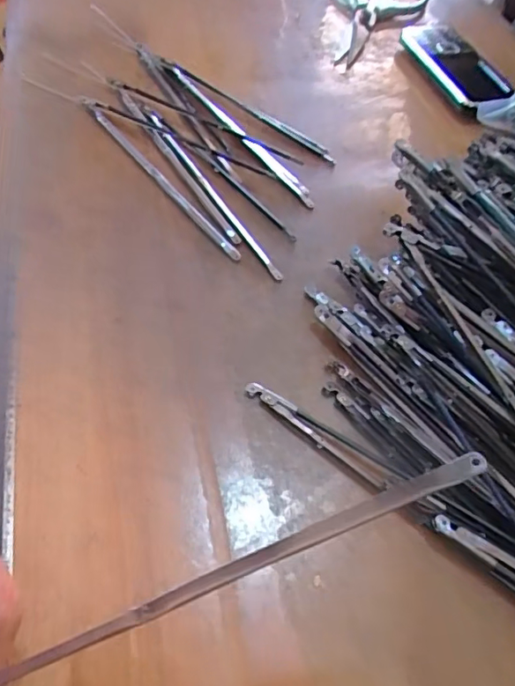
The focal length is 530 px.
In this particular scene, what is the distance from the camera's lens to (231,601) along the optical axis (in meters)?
0.216

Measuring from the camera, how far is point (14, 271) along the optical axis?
296 mm

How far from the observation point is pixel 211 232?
327 mm

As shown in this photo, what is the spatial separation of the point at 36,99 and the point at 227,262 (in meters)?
0.216

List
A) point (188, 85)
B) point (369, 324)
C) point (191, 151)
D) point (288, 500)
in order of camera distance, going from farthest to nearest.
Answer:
point (188, 85) → point (191, 151) → point (369, 324) → point (288, 500)

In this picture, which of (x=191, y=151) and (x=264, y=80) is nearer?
(x=191, y=151)

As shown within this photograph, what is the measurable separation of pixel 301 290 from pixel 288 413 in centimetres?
8.4

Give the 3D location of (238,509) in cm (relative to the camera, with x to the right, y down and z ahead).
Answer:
(-0.9, 7.4, 23.8)

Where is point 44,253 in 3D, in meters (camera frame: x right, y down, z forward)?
(-0.127, -0.054, 0.310)

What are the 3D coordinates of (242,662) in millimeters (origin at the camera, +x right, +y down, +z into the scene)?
(-6, 122, 205)

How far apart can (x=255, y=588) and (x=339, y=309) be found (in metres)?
0.147

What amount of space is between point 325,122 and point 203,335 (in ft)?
0.746

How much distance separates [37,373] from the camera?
26.4 centimetres

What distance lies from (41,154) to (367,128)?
0.246 meters

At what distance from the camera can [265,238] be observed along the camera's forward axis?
0.329m

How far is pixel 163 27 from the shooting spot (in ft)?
1.854

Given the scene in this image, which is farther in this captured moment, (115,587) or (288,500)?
(288,500)

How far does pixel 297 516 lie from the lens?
239 millimetres

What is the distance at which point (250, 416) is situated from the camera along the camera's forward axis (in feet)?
0.868

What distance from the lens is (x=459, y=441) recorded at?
0.254 m

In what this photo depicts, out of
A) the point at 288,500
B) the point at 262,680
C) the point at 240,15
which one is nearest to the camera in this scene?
the point at 262,680

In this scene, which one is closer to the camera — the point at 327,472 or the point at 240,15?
the point at 327,472

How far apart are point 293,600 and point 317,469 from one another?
5.7cm
